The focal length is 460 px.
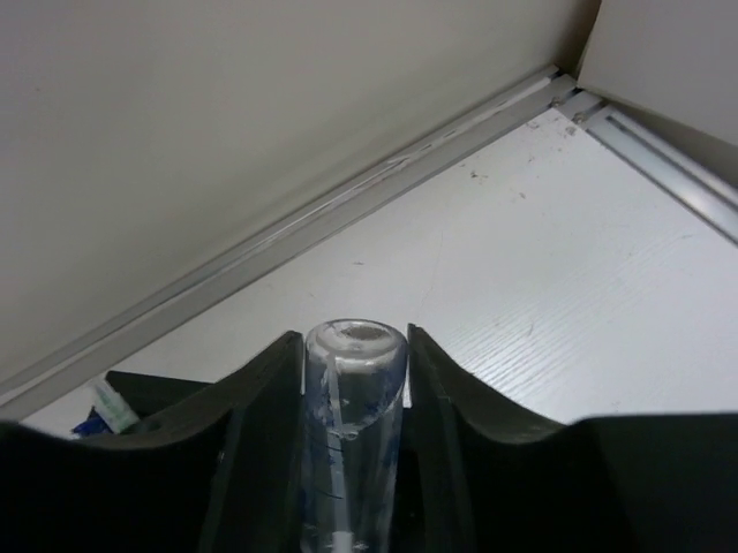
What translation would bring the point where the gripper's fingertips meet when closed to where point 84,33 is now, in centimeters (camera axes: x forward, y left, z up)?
(7.2, 13.5, 14.0)

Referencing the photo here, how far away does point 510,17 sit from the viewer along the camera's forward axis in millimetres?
380

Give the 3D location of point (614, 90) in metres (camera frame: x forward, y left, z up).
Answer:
(0.430, -0.232, 0.181)

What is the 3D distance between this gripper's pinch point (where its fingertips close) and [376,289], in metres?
0.206

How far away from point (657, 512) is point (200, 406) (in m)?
0.076

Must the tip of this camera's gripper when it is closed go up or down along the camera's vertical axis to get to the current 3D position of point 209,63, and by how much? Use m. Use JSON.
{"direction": "up", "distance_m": 0.147}

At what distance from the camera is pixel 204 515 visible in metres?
0.061

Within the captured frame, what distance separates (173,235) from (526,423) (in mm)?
337

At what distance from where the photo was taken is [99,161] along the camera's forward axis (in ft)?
0.900

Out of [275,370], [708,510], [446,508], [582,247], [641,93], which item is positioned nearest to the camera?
[708,510]

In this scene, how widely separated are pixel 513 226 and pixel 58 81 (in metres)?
0.314

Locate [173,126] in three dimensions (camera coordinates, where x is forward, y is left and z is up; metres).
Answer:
(0.284, 0.124, 0.096)

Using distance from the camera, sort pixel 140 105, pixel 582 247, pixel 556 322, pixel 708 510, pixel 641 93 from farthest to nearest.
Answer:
1. pixel 641 93
2. pixel 582 247
3. pixel 556 322
4. pixel 140 105
5. pixel 708 510

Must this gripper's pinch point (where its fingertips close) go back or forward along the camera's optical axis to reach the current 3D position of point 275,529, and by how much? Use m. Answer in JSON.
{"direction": "back", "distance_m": 0.049}

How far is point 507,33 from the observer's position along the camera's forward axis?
0.393 m

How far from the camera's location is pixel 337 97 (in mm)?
341

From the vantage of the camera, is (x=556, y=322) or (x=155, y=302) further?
(x=155, y=302)

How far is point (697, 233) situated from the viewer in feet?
1.150

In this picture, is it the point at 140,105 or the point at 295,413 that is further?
the point at 140,105

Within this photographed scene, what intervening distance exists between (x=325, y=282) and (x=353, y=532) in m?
0.239

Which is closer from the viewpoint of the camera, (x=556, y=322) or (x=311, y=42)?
(x=311, y=42)

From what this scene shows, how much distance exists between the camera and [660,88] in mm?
397

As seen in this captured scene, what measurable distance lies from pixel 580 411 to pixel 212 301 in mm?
284

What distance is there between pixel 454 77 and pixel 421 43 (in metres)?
0.065

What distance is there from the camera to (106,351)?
35.9 centimetres

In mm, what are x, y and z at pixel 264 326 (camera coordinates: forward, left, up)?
(350, 82, -36)

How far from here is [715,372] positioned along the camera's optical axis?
0.298 metres
